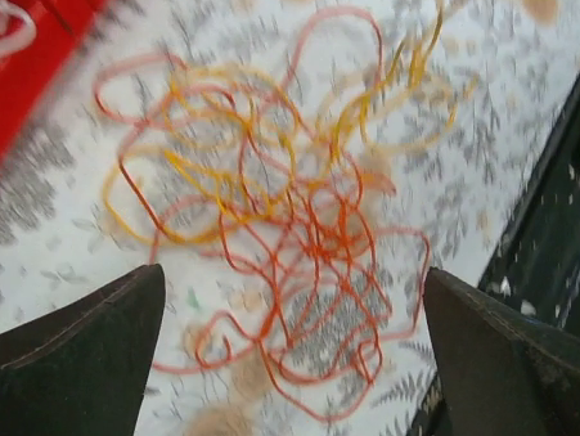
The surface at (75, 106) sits 26.5 centimeters from the camera.
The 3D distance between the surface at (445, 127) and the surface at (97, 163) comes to 23.4 centimeters.
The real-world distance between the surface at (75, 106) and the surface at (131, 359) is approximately 18.6 centimeters.
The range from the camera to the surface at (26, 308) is 25.1 centimeters.
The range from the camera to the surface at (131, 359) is 12.2 centimeters.
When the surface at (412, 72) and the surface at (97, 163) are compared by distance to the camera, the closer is the surface at (97, 163).
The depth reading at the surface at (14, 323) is 24.9 centimeters.
